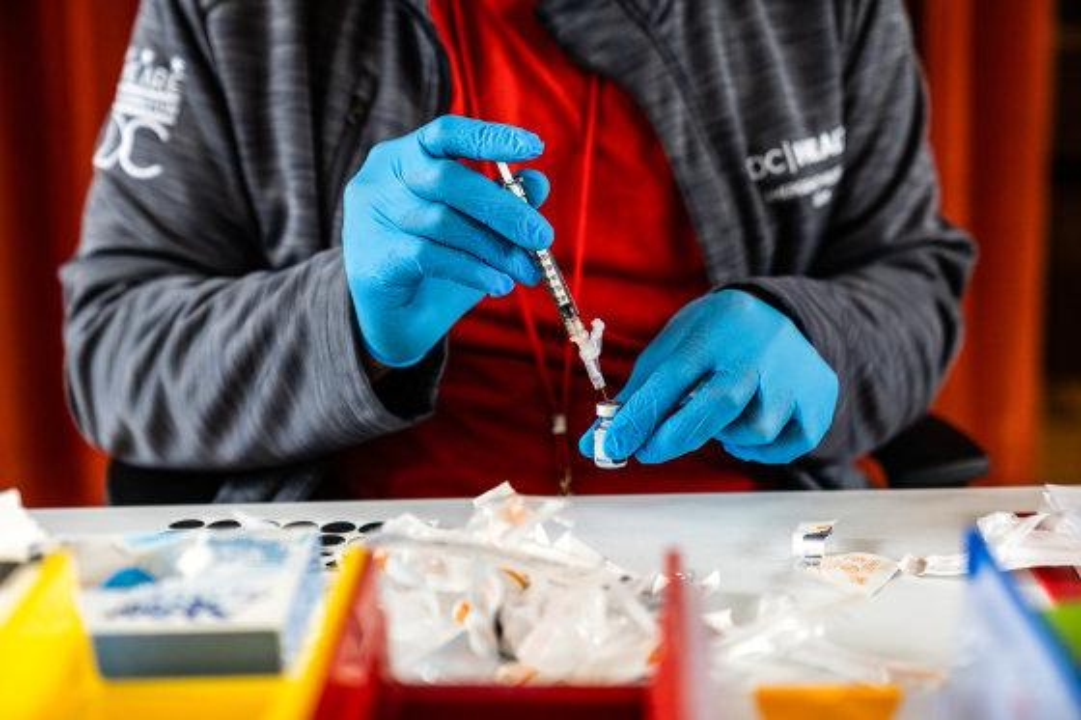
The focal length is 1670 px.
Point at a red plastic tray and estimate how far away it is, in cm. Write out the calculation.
Position in the image: (516, 703)
Edges: (327, 680), (701, 672)
Size in pixels = sqrt((701 - 327)**2 + (680 - 672)**2) = 374 px
True size ~ 14.1 cm
Distance = focal length * true size / size in pixels = 1670 * 14.1 / 374 = 63.0 cm
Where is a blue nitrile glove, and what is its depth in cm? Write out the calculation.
Position in the image: (724, 387)
Edges: (582, 439), (827, 365)
Size in pixels = sqrt((827 - 582)**2 + (439 - 365)**2) = 256 px
True size ~ 14.1 cm
Distance = focal length * true size / size in pixels = 1670 * 14.1 / 256 = 92.0 cm
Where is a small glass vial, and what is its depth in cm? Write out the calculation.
Position in the image: (603, 431)
Edges: (605, 468), (607, 400)
Size in pixels = sqrt((607 - 605)**2 + (468 - 400)**2) = 68 px
True size ~ 3.7 cm
Distance = focal length * true size / size in pixels = 1670 * 3.7 / 68 = 90.9 cm
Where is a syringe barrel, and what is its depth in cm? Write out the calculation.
Position in the image: (554, 282)
Edges: (539, 251), (576, 315)
Size in pixels = sqrt((576 - 539)**2 + (315 - 251)**2) = 74 px
True size ~ 3.9 cm
Distance = focal length * true size / size in pixels = 1670 * 3.9 / 74 = 88.0 cm
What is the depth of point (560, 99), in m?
1.045
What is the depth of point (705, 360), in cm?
91.4
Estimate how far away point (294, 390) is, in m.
0.979
